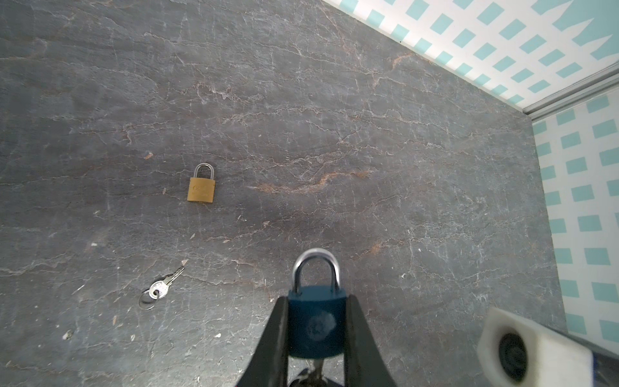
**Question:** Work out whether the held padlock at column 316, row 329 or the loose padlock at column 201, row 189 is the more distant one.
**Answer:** The loose padlock.

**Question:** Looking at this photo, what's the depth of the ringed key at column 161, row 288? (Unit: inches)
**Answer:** Approximately 8.1 inches.

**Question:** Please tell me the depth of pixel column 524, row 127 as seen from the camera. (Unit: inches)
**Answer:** Approximately 20.2 inches.

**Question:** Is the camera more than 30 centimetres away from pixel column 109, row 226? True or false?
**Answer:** False.

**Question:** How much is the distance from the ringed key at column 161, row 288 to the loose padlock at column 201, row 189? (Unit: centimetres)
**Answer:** Approximately 9.5 centimetres.

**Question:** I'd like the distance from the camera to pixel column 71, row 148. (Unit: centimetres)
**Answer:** Approximately 21.0 centimetres.

